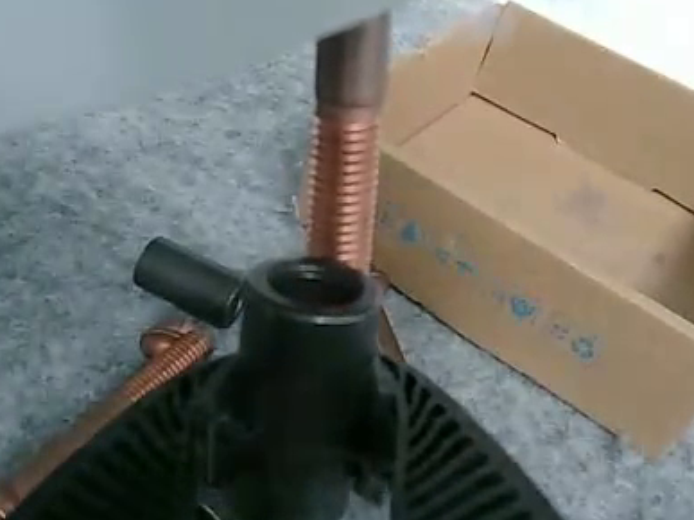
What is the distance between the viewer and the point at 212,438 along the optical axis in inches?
4.22

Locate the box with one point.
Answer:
[590,239]

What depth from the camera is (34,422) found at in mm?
223

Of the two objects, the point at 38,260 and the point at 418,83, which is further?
the point at 418,83

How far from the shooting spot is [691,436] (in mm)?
273

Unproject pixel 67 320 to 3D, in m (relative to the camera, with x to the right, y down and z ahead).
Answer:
(-0.086, 0.018, 0.248)

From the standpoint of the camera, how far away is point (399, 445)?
10.3cm

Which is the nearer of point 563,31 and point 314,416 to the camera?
point 314,416

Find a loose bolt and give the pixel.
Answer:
(69, 445)

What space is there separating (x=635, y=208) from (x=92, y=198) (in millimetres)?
230

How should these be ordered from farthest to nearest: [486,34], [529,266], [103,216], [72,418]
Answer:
[486,34], [103,216], [529,266], [72,418]

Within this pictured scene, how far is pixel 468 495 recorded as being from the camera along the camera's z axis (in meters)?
0.093

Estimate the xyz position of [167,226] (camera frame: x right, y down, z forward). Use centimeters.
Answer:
(-6.4, -1.2, 28.6)

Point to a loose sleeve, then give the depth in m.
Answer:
(187, 278), 0.253 m

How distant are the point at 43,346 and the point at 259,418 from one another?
152 mm

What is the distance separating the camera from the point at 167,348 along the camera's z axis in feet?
0.743

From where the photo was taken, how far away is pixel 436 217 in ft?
0.857

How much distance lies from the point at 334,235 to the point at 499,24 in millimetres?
282

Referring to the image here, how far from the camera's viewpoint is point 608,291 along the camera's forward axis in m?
0.238

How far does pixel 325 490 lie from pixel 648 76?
29.1cm

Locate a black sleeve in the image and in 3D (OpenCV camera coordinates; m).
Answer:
(300, 390), at (-0.006, 0.017, 0.106)
